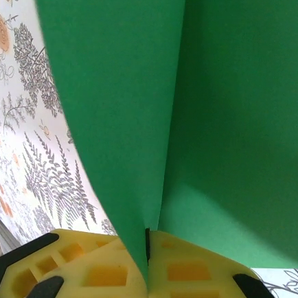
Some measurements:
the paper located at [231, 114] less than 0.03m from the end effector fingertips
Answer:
No.
